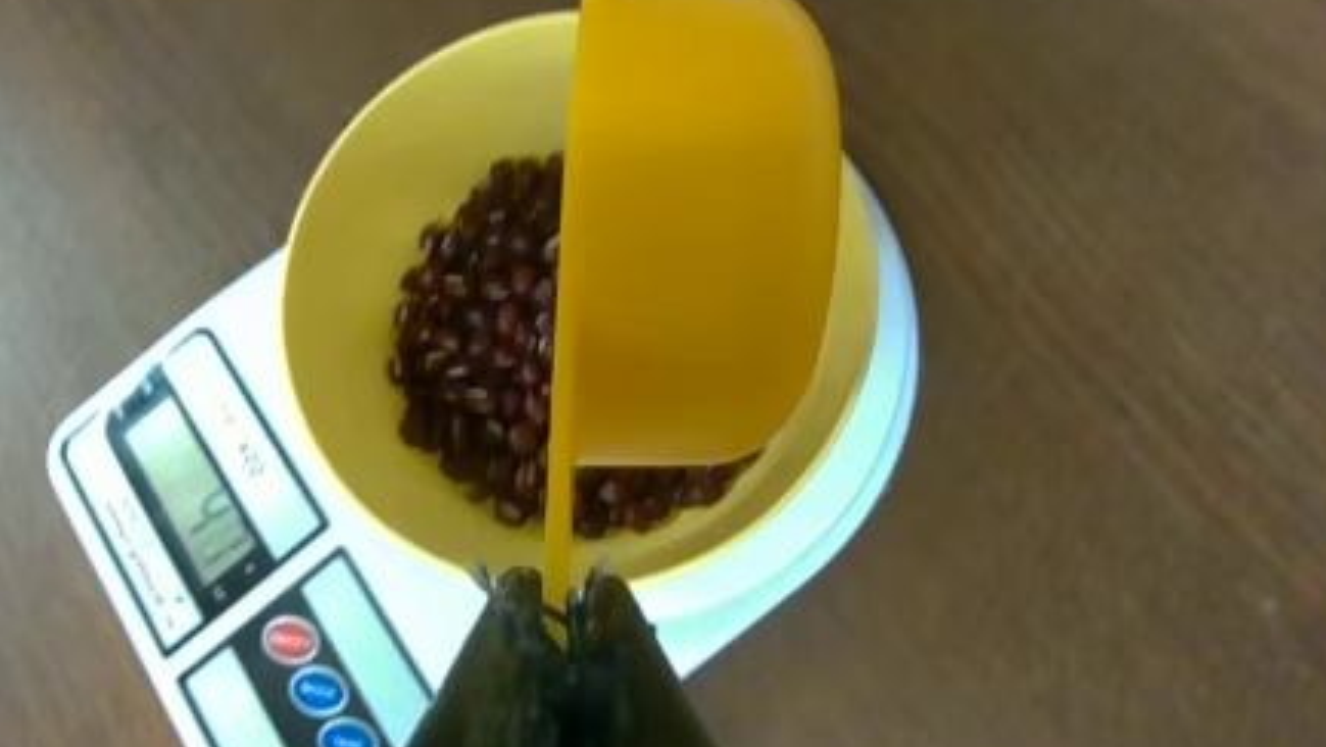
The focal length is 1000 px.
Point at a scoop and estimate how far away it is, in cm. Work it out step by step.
Pixel: (702, 154)
Edges: (557, 280), (827, 294)
Apparent size = sqrt((827 - 557)**2 + (294 - 280)**2) = 270 px
True size ~ 2.9 cm
Distance from the camera = focal length * true size / apparent size = 1000 * 2.9 / 270 = 10.7 cm
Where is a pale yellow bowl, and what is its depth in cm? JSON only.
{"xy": [473, 108], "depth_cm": 23.0}
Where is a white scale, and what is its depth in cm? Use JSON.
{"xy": [295, 626], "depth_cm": 24.7}
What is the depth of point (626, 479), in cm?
22.0
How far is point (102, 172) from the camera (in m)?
0.32
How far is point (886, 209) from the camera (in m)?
0.28
